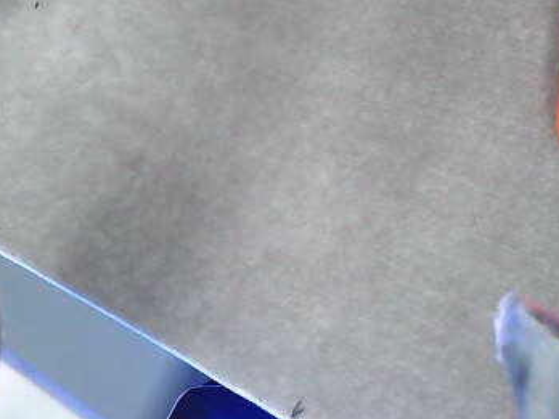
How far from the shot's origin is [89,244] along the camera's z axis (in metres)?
0.406

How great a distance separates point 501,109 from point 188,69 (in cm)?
17.5

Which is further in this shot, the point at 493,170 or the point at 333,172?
the point at 333,172

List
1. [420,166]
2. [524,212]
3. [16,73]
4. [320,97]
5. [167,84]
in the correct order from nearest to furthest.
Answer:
[524,212] → [420,166] → [320,97] → [167,84] → [16,73]

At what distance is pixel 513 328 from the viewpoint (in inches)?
5.14

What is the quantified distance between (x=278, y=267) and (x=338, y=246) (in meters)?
0.032

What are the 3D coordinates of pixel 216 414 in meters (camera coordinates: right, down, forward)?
(-0.088, 0.285, 1.018)

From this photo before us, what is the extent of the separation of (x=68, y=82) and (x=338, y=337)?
0.769 ft

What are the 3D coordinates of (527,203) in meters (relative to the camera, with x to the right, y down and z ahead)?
(0.109, -0.003, 0.324)

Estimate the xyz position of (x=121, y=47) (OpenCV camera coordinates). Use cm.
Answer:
(-9.7, -9.9, 43.5)

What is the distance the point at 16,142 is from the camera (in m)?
0.447

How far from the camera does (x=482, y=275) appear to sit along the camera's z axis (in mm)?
323

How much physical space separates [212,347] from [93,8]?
0.764 ft

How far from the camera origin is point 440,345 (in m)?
0.322

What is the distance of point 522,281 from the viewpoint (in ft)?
1.039

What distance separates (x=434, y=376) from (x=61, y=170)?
24.3 cm

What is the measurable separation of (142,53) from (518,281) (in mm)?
249

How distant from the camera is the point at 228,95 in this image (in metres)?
0.397

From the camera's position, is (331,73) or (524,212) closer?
(524,212)

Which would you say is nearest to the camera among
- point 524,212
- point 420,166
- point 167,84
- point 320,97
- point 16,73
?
point 524,212

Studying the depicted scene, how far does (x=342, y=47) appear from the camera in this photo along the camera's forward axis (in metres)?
0.378

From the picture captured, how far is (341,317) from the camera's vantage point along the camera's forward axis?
0.342 metres
